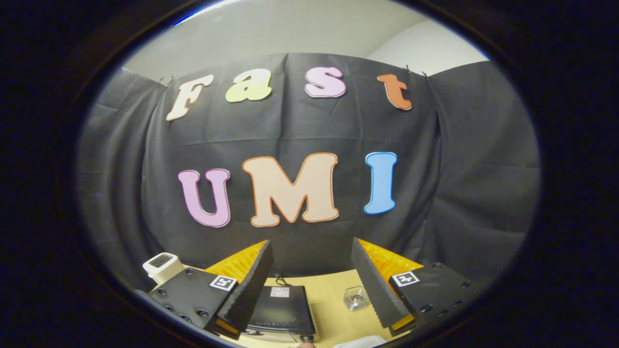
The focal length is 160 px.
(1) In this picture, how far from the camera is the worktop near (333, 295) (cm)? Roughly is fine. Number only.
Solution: 48
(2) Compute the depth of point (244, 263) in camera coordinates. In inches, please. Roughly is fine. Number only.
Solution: 4
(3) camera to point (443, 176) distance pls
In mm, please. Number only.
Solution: 657
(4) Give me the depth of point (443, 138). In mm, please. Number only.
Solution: 641
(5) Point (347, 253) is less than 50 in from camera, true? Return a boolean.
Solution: true
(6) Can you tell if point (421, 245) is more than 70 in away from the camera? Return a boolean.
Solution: false
